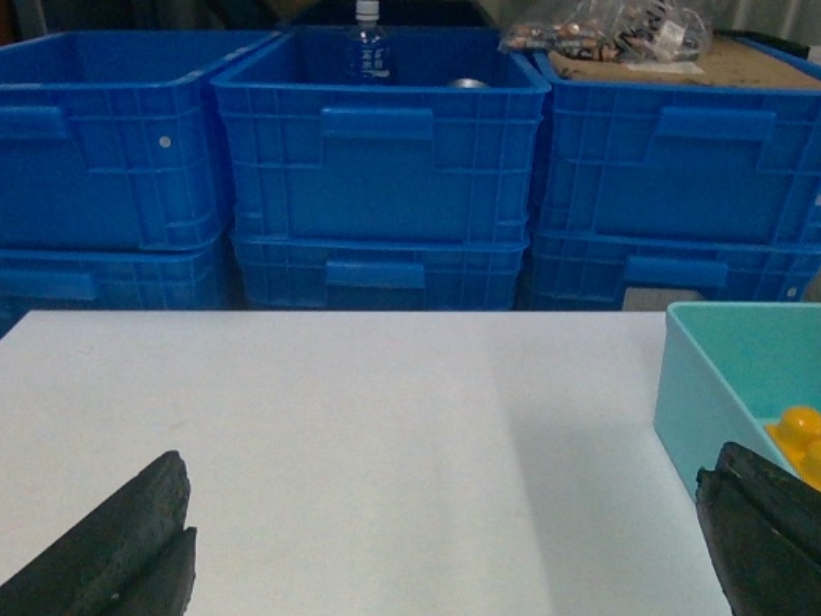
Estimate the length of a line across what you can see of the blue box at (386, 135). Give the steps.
Real span: about 29.0 cm
Edge pixels: (229, 134), (532, 137)
Apparent span = sqrt((532 - 229)^2 + (137 - 134)^2) = 303 px
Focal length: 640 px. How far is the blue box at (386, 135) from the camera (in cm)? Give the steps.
Distance = focal length * real span / apparent span = 640 * 29.0 / 303 = 61.3 cm
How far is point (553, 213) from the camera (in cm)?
67.7
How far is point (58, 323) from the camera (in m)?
0.608
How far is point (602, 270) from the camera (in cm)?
69.9
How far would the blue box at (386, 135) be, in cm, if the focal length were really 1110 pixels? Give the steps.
Distance = focal length * real span / apparent span = 1110 * 29.0 / 303 = 106.2 cm
